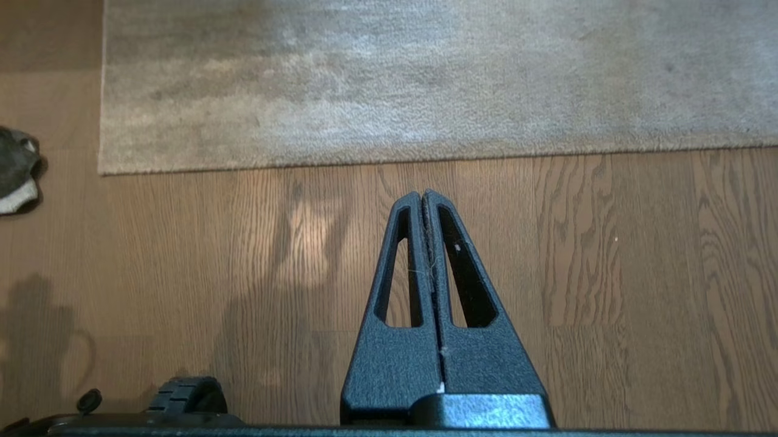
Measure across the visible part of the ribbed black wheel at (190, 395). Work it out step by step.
True size ≈ 9.3 cm
Edges: (156, 395), (223, 395)
Size in the image = 223 - 156 = 67 px
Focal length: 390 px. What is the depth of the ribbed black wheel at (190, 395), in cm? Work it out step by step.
Depth = focal length * true size / size in the image = 390 * 9.3 / 67 = 54.1 cm
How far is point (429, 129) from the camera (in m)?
0.64
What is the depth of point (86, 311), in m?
0.66
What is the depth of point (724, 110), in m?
0.62
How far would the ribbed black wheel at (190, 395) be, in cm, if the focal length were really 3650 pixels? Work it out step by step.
Depth = focal length * true size / size in the image = 3650 * 9.3 / 67 = 506.6 cm
